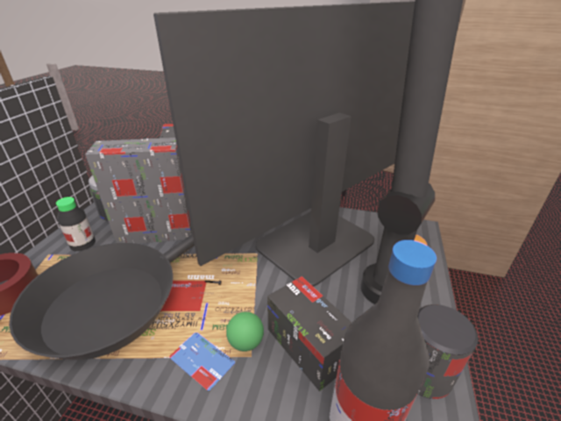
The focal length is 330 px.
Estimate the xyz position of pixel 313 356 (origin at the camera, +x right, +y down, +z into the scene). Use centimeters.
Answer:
(4.3, 19.0, 43.7)

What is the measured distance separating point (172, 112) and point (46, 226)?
0.76 metres

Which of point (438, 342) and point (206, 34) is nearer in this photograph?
point (206, 34)

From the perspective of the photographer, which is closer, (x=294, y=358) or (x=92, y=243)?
(x=294, y=358)

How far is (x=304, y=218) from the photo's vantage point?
0.78 m

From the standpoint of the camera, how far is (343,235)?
2.388 feet

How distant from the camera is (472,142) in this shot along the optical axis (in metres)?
1.29

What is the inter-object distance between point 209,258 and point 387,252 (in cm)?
28.0

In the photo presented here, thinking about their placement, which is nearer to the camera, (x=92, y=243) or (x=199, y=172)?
(x=199, y=172)

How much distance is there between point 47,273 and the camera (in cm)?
58.4

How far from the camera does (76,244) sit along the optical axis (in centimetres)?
68.4

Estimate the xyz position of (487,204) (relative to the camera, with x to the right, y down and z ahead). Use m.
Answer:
(0.872, -0.024, 1.408)

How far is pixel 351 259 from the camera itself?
673 millimetres

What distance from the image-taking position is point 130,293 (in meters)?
0.59

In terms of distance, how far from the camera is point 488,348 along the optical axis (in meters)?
1.27

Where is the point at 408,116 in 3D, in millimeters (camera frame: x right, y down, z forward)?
(161, -118, 420)

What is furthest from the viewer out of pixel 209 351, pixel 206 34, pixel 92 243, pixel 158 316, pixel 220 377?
pixel 92 243

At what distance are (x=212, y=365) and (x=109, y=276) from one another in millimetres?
282

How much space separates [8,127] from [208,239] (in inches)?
25.06

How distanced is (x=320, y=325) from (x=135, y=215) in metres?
0.44

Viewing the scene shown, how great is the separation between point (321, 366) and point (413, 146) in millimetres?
305

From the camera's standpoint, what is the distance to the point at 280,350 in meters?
0.51

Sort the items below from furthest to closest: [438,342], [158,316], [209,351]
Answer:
[158,316], [209,351], [438,342]
